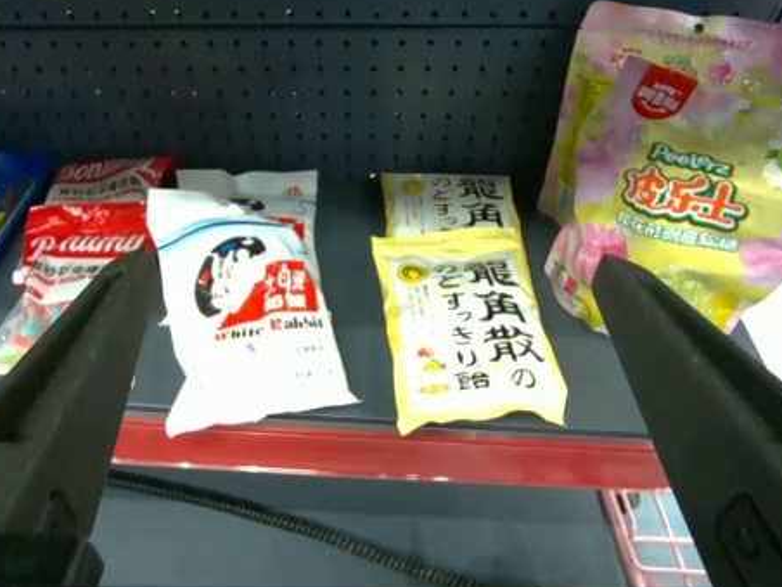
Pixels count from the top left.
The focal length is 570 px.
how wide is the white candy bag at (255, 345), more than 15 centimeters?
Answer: no
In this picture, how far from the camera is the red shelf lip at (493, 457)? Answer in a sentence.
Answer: I'd estimate 34.8 centimeters.
